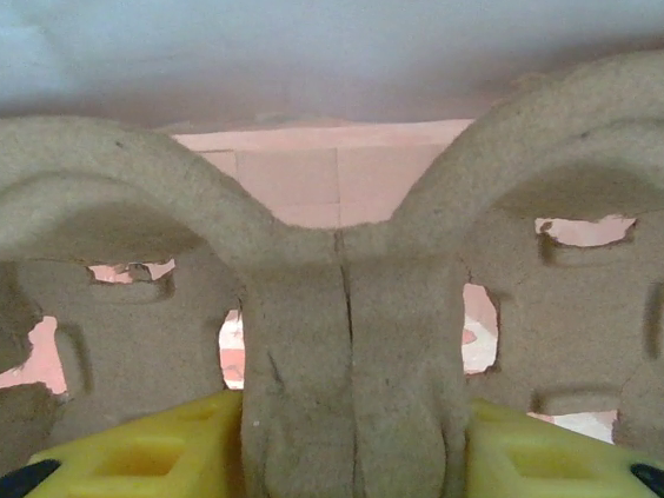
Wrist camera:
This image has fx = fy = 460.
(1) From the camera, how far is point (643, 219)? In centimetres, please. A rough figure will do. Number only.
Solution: 9
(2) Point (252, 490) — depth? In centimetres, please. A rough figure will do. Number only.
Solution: 7
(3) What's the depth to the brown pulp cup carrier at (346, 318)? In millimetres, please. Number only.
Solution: 66
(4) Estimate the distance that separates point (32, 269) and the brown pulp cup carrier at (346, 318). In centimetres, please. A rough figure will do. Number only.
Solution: 7
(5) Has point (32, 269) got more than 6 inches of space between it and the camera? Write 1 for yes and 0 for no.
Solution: 0
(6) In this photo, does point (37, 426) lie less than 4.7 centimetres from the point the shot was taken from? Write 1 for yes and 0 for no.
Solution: 0
